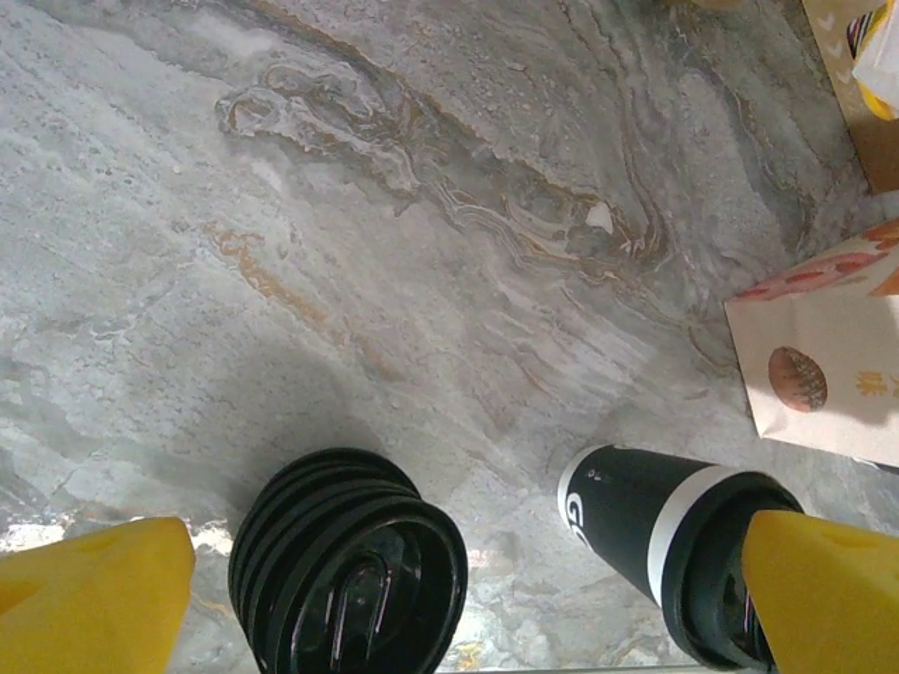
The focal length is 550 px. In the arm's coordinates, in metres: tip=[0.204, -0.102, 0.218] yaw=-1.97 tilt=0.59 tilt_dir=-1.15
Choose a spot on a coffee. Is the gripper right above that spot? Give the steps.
Coffee: pixel (674, 541)
Spot straight below the gripper: (294, 398)
Offset right in the picture ≈ 0.149 m
Offset up in the picture ≈ -0.060 m
Picture right, in the arm's axes = (cos(yaw), sin(yaw)) = (cos(-1.97), sin(-1.97)) = (-0.389, -0.921)
Picture up, in the arm's axes = (-sin(yaw), cos(yaw)) = (0.921, -0.389)
Move = offset right × picture right + offset up × picture up = 0.149 × (-0.389, -0.921) + (-0.060) × (0.921, -0.389) = (-0.113, -0.114) m
Goal = tip + move = (0.204, -0.102) + (-0.113, -0.114) = (0.091, -0.216) m
Distance to move = √((-0.113)² + (-0.114)²) = 0.161 m
Lined up (within 0.02 m)? 0.161 ≥ 0.02, so no
